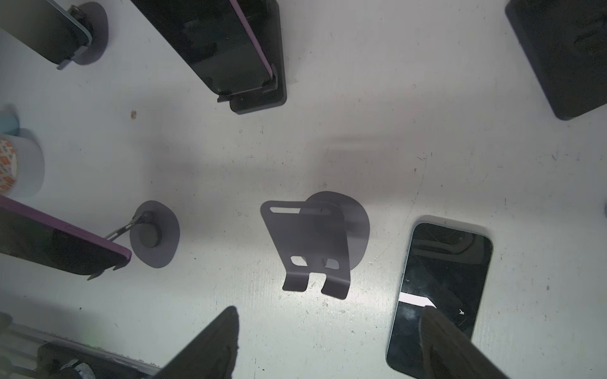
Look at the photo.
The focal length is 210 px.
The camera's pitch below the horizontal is 71 degrees.
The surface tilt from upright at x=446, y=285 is 89 degrees.
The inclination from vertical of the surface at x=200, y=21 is 22 degrees.
